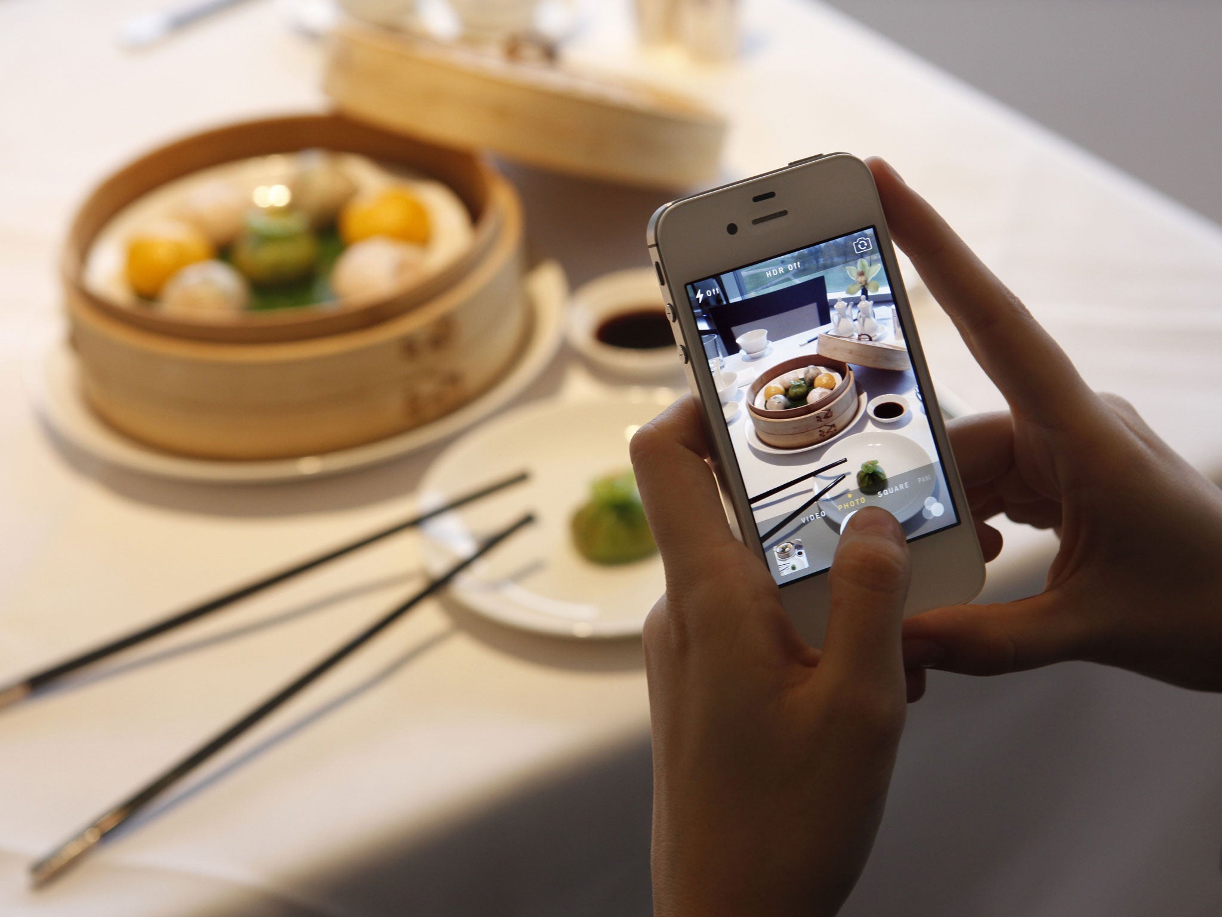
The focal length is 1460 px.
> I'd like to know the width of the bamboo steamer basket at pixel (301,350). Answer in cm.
17.6 cm.
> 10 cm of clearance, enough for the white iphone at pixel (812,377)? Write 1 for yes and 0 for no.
1
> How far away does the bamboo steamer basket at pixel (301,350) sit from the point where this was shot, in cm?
55.8 cm.
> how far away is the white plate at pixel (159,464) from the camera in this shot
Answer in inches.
22.3 in.
